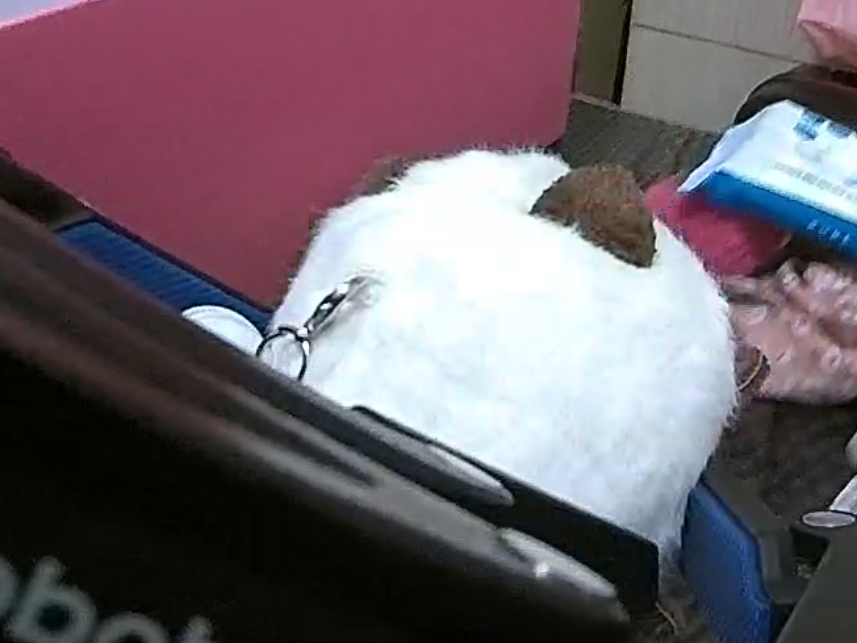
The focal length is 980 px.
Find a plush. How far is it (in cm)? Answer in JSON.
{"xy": [523, 316], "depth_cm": 12.4}
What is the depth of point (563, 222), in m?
0.141
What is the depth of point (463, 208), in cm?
13.5
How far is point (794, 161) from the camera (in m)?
0.282
